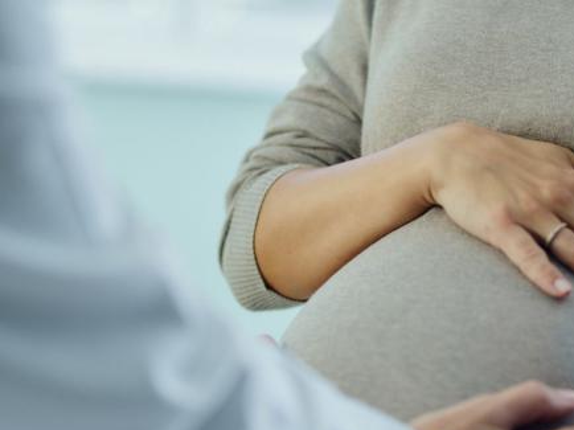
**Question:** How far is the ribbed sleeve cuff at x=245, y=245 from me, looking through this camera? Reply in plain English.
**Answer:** Looking through the camera, the ribbed sleeve cuff at x=245, y=245 is about 113 centimetres away.

